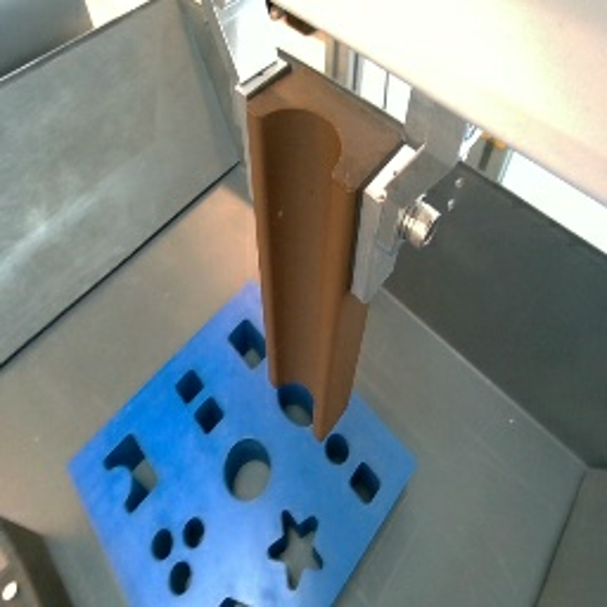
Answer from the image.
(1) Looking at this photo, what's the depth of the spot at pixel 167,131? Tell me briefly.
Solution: 0.53 m, roughly.
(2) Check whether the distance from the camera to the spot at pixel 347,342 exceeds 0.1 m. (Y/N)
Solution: Y
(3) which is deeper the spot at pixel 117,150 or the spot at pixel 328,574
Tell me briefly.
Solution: The spot at pixel 117,150, by depth.
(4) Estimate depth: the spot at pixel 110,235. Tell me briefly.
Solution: Around 0.49 m.
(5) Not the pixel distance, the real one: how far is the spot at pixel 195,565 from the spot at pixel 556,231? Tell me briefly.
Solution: Straight line: 0.36 m.
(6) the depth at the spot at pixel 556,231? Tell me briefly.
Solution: The depth is 0.30 m.
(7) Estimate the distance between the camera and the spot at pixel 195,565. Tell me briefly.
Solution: 0.29 m, roughly.
